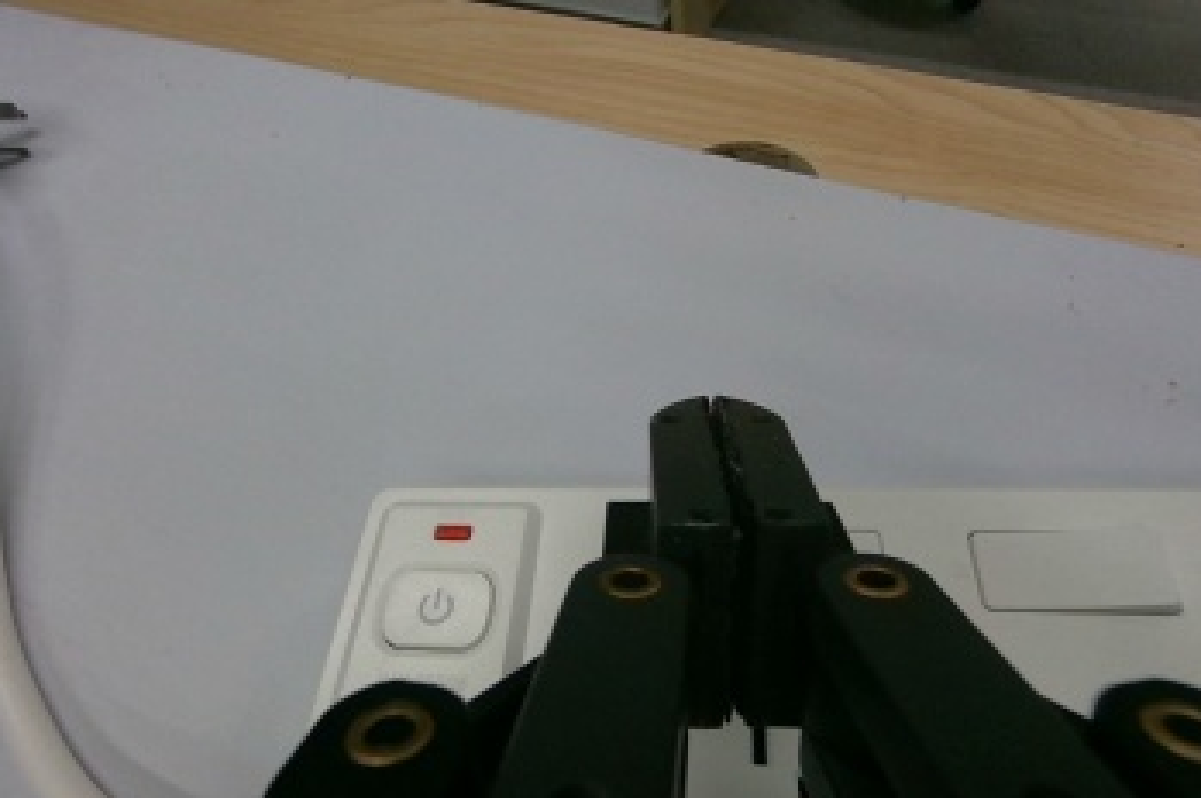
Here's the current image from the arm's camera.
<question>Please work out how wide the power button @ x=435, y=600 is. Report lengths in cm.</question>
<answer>1.3 centimeters.</answer>
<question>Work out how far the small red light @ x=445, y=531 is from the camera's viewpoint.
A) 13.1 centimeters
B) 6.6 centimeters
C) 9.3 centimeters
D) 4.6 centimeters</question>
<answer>A)</answer>
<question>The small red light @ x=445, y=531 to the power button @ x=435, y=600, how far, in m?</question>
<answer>0.013 meters.</answer>
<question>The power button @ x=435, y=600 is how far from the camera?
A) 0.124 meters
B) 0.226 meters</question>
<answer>A)</answer>
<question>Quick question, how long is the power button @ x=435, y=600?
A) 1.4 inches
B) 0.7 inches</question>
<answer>B)</answer>
